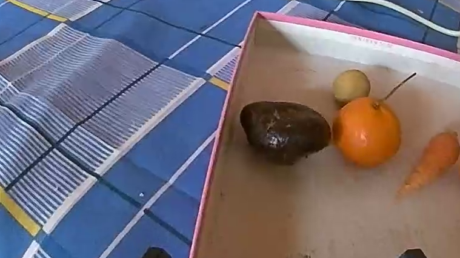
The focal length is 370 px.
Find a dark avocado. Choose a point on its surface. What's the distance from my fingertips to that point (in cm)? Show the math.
Where the fingertips would meet: at (282, 249), depth ≈ 13.1 cm
Dark avocado: at (285, 132), depth ≈ 19.7 cm
Forward = object depth - fingertip depth = 19.7 - 13.1 = 6.6 cm
Right of the fingertips ≈ 0.1 cm
Down from the fingertips ≈ -4.5 cm
Total distance = √(forward² + right² + down²) = √(6.6² + 0.1² + (-4.5)²) = 8.0 cm
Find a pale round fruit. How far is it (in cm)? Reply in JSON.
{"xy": [351, 86], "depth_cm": 24.4}
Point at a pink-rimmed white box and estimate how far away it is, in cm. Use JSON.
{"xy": [220, 149], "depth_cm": 19.0}
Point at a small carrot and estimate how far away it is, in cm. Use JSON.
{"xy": [432, 162], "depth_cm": 21.7}
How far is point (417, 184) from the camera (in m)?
0.21
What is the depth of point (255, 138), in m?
0.20
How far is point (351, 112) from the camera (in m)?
0.21
